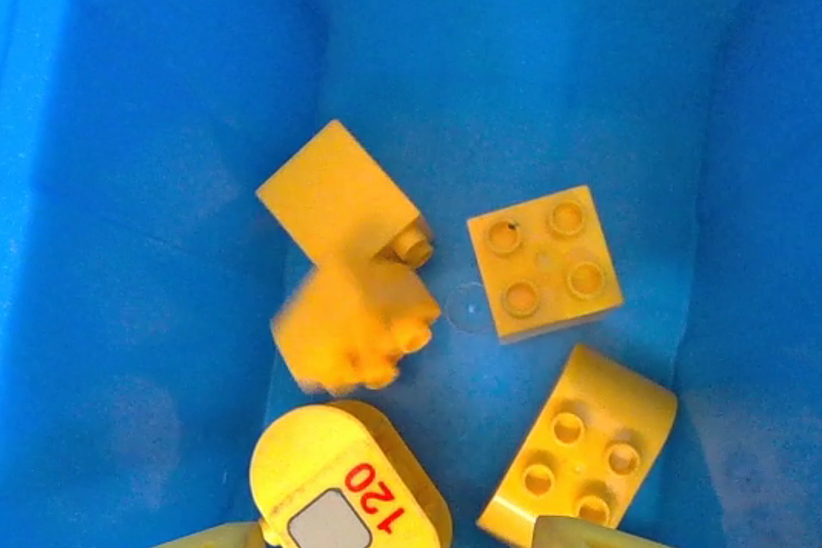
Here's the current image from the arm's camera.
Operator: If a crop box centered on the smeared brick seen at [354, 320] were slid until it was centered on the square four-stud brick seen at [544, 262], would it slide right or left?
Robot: Right
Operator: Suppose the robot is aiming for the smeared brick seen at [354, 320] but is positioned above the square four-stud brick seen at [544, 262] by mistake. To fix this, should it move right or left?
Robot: Left
